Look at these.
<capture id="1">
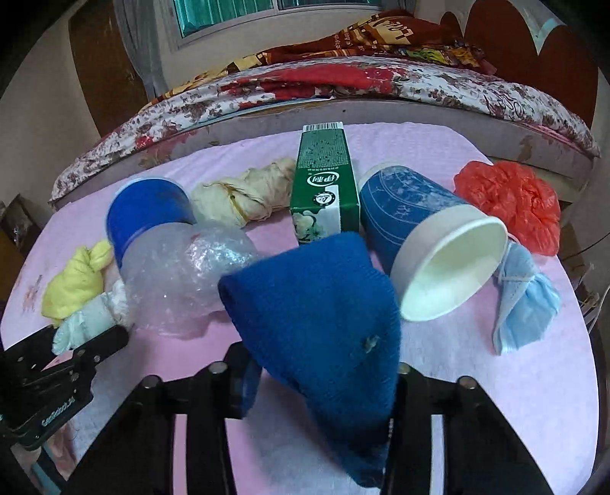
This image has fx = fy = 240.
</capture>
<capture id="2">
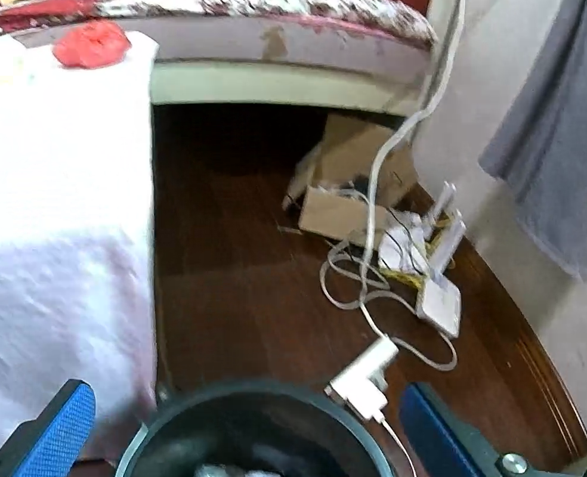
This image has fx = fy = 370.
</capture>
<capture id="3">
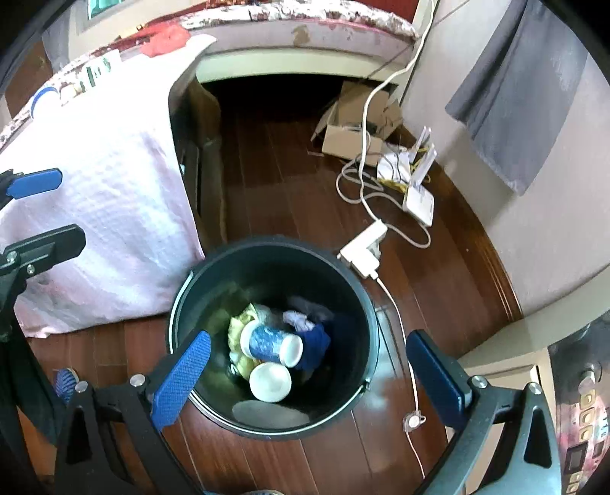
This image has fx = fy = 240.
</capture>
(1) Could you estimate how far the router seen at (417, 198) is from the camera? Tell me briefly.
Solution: Maybe 65.4 centimetres.
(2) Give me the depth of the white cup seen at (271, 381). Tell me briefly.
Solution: 35.6 centimetres, roughly.
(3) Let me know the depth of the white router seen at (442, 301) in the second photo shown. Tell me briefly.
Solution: 74.9 centimetres.
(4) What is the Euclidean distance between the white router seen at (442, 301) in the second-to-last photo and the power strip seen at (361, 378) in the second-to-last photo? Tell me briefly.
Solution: Straight line: 30.7 centimetres.
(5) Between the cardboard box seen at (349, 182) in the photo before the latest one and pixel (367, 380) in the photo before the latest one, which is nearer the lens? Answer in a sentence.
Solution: I'd say pixel (367, 380) in the photo before the latest one.
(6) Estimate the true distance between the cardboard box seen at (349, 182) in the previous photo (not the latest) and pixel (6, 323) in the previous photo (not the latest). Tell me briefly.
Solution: roughly 95.3 centimetres
